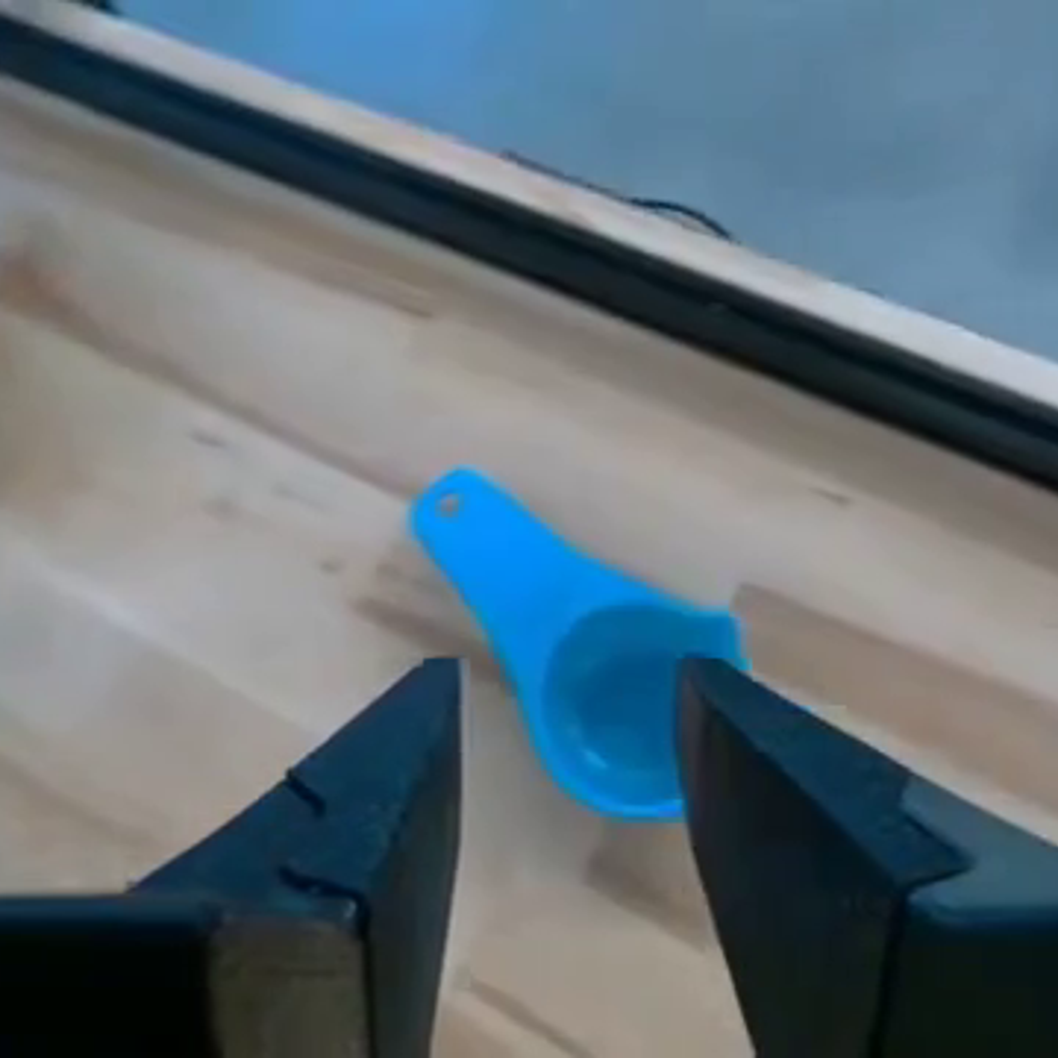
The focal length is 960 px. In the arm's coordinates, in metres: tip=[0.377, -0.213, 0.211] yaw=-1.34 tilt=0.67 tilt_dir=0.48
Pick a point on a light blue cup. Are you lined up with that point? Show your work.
Light blue cup: at (592, 677)
Going straight down, the gripper lands at: (650, 776)
Gap right in the image ≈ -0.016 m
Gap up in the image ≈ 0.029 m
Image right, in the arm's axes = (cos(yaw), sin(yaw)) = (cos(-1.34), sin(-1.34)) = (0.229, -0.973)
Image up, in the arm's axes = (-sin(yaw), cos(yaw)) = (0.973, 0.229)
Move = gap right × image right + gap up × image up = -0.016 × (0.229, -0.973) + 0.029 × (0.973, 0.229) = (0.025, 0.022) m
New position = tip + move = (0.377, -0.213) + (0.025, 0.022) = (0.402, -0.191) m
Length of the move = √(0.025² + 0.022²) = 0.033 m
Lined up (within 0.02 m)? 0.033 ≥ 0.02, so no
